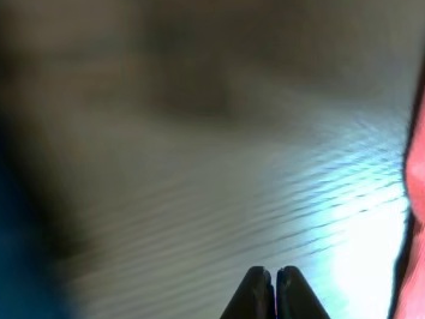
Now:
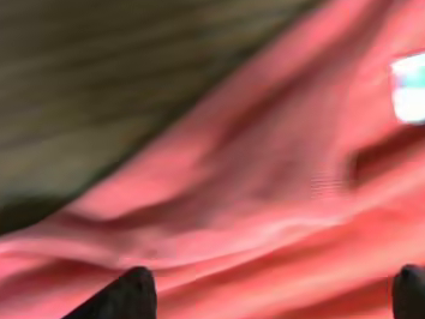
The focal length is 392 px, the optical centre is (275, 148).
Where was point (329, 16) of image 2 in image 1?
out of view
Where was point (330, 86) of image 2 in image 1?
out of view
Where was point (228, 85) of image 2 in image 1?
out of view
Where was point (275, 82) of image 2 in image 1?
out of view
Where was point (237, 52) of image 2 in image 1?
out of view
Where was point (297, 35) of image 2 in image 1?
out of view
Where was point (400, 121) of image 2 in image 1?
out of view
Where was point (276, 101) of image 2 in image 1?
out of view
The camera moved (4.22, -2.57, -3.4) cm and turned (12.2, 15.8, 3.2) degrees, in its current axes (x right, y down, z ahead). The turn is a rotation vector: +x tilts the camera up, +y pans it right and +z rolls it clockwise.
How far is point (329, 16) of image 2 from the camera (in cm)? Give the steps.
In image 1: out of view, so can't triangulate
Depth by eye ≈ 18.6 cm
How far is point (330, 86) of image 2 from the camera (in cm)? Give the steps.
In image 1: out of view, so can't triangulate
Depth by eye ≈ 18.7 cm
